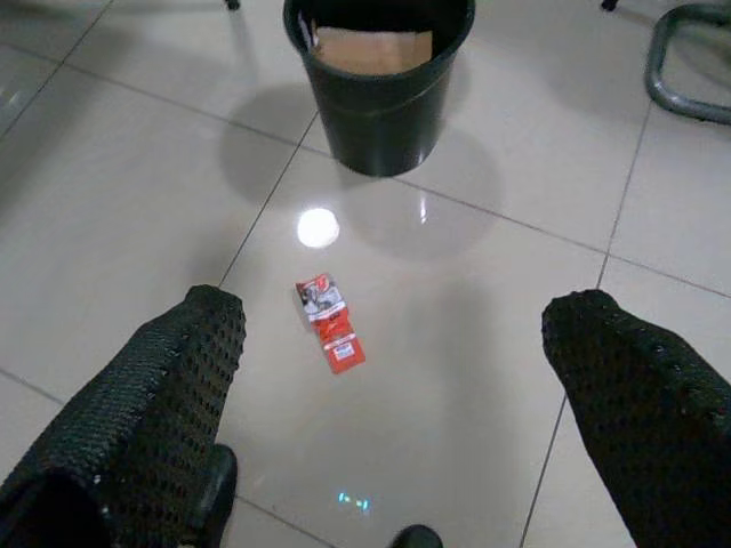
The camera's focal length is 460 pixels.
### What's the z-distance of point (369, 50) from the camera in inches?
29.2

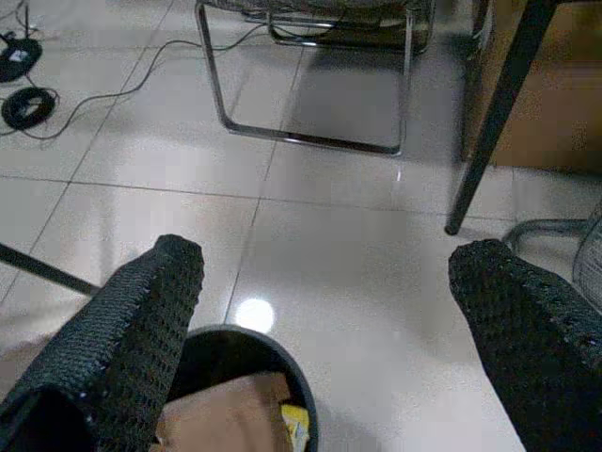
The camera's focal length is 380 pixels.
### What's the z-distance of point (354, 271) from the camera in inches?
30.7

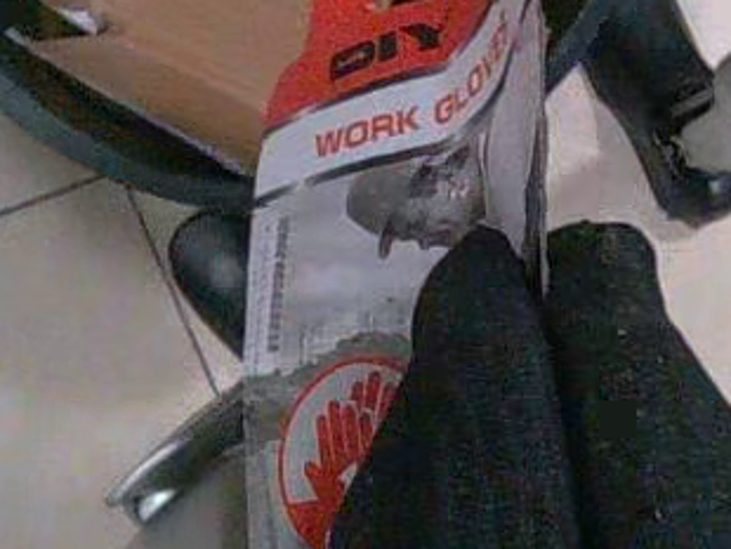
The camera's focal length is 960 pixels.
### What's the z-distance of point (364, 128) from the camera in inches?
5.1

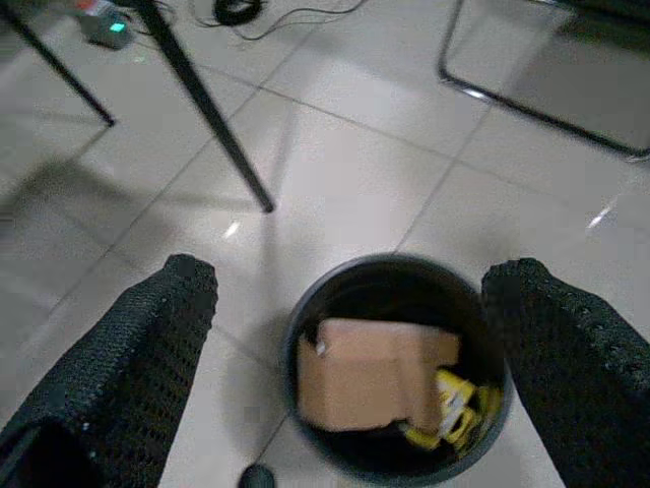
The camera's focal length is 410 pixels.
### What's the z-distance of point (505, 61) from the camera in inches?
37.8

